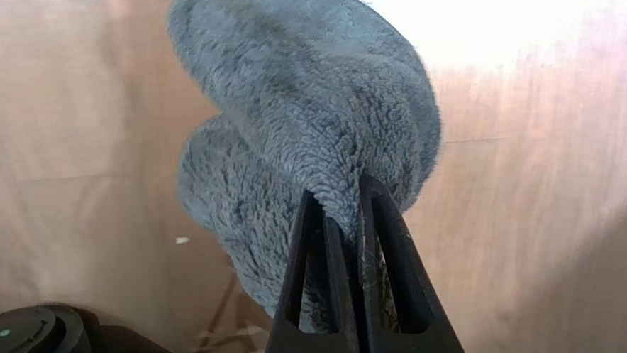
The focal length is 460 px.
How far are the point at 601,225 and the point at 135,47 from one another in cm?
51.5

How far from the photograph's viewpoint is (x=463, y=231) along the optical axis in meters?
0.503

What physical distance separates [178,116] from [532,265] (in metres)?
0.418

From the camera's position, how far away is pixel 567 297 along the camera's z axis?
53.1 cm

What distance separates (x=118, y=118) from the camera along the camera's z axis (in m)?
0.456

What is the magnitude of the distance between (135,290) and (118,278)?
0.024m

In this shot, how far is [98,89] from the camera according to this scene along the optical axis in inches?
17.55

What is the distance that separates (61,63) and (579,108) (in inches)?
19.73

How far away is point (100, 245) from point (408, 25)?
39.5 centimetres

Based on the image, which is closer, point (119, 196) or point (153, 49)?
point (153, 49)

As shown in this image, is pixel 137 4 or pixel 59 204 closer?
pixel 137 4

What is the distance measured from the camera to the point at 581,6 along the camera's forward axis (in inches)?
16.70

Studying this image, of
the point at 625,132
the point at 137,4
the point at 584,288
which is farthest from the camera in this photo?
the point at 584,288

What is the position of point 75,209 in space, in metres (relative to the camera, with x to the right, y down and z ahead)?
(-0.256, 0.035, 0.489)

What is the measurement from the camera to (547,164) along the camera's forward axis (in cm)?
47.5

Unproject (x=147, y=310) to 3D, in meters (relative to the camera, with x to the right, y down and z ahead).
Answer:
(-0.198, 0.158, 0.534)

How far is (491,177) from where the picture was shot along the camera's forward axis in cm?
48.1

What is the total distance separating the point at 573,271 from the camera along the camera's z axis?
0.519 meters

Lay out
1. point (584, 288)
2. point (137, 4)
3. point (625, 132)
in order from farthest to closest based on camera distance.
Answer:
point (584, 288), point (625, 132), point (137, 4)

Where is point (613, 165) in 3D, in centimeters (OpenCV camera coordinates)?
(30.8, -1.1, 47.4)

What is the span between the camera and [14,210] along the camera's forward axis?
48.8 cm

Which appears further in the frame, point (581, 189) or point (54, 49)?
point (581, 189)

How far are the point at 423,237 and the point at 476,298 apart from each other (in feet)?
0.351
